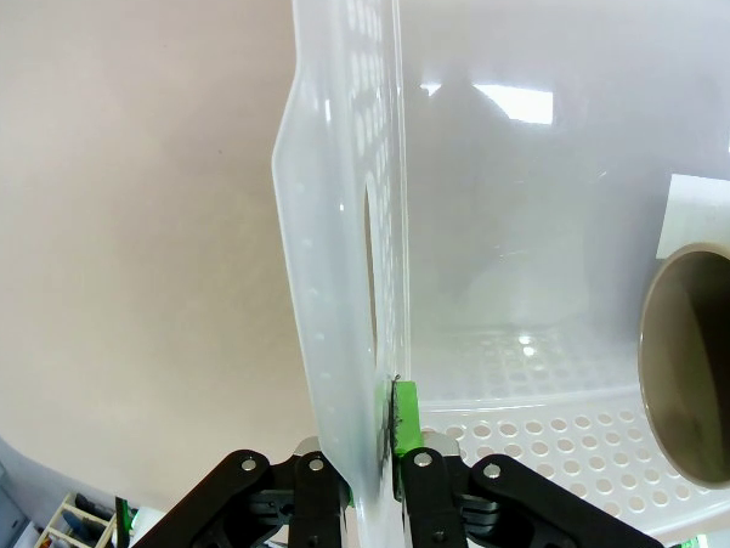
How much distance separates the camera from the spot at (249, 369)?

224mm.

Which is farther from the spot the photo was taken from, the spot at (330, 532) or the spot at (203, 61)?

The spot at (203, 61).

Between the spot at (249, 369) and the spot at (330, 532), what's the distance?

156mm.

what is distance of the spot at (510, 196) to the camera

168mm.

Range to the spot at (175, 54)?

152mm.

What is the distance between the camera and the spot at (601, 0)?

123mm.

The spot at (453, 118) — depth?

155mm.

